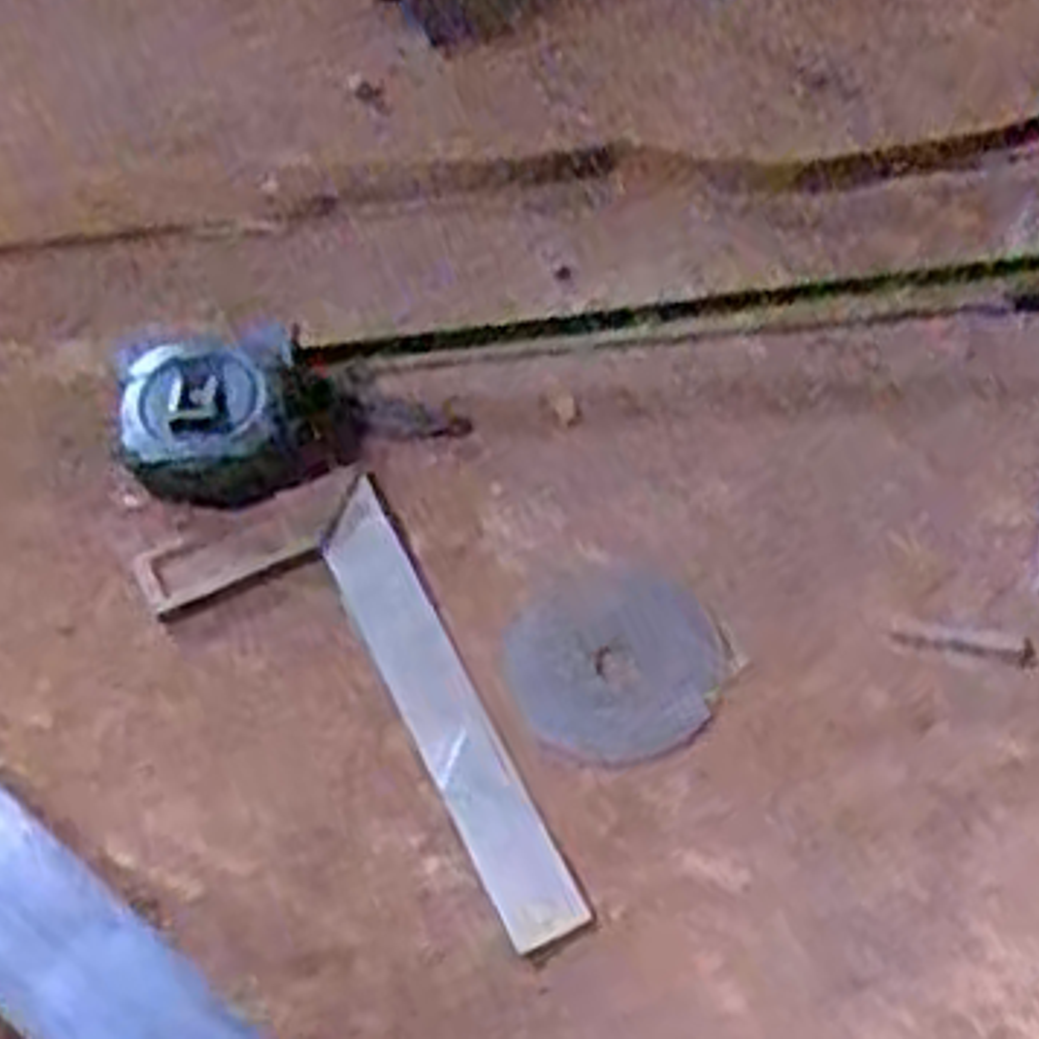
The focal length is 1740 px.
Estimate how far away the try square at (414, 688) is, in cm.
60.2
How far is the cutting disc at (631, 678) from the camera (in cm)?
60.5
